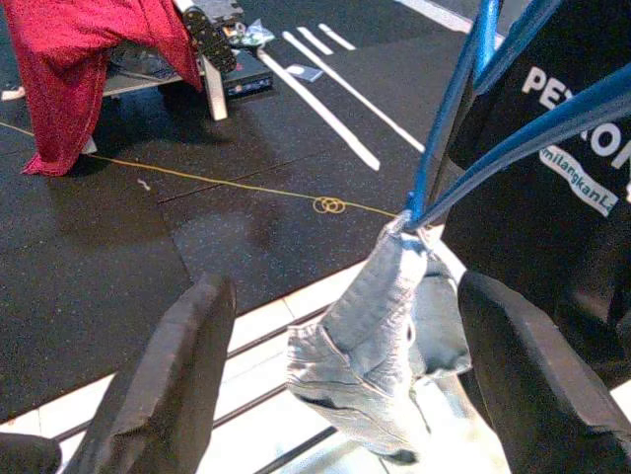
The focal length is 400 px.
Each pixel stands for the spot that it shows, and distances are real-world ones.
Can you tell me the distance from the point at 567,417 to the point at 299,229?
1044mm

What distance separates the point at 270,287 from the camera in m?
0.981

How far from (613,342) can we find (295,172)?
37.55 inches

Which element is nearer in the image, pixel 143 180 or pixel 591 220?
pixel 591 220

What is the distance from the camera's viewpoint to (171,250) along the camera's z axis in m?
1.028

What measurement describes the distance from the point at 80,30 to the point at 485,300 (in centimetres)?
116.1

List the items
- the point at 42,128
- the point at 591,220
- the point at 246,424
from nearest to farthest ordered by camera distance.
the point at 591,220 < the point at 246,424 < the point at 42,128

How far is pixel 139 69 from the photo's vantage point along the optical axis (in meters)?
1.200

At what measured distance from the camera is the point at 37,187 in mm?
1133

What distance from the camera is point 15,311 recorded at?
0.888 metres

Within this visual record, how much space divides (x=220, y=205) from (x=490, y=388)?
1.107 meters

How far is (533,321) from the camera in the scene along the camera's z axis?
78 mm

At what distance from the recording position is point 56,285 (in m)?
0.935

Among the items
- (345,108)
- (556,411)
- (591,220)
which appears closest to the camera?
(556,411)

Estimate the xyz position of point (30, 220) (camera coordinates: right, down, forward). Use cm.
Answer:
(-76.8, -4.4, 105.0)

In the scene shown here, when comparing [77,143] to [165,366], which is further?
[77,143]

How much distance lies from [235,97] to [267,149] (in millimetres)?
323

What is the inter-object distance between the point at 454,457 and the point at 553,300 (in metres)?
0.482

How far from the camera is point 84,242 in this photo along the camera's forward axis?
1.022 meters

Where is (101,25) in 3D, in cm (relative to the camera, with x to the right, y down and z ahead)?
(-52.4, -50.9, 95.0)

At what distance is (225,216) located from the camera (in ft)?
3.659

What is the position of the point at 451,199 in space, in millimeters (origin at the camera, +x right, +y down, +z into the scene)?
(59, -17, 177)

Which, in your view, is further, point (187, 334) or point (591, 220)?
point (591, 220)
